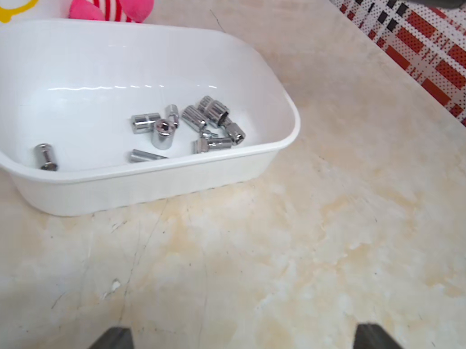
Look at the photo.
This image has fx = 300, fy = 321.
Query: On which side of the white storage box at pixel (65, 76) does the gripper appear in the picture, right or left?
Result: right
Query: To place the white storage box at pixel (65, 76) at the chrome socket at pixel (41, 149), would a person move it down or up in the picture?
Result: down
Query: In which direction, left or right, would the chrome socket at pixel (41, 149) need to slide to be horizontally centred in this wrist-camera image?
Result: right
